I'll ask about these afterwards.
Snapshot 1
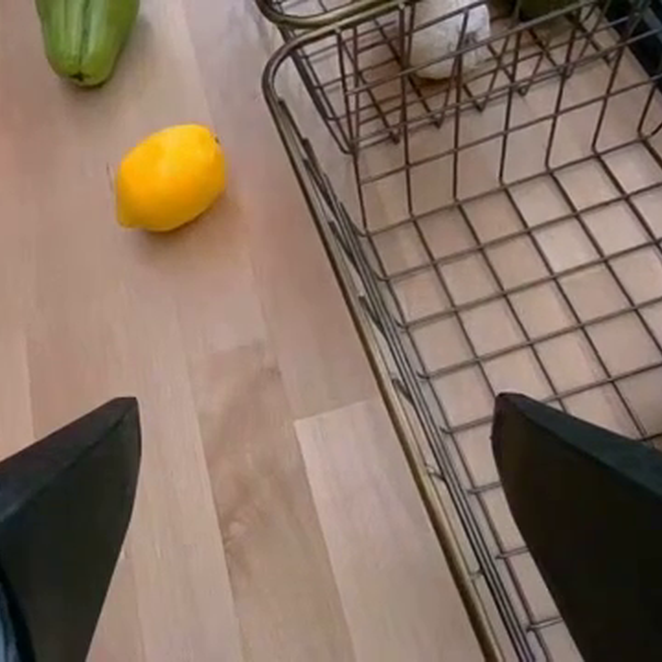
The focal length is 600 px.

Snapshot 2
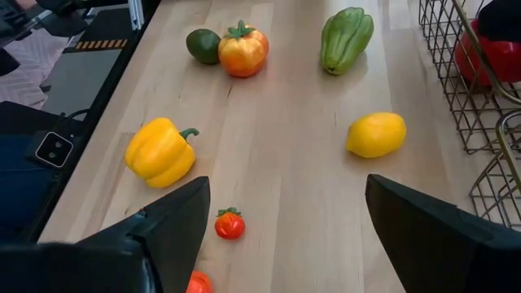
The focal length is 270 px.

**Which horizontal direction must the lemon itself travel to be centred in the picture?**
Left.

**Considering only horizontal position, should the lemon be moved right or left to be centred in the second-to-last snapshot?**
Right.

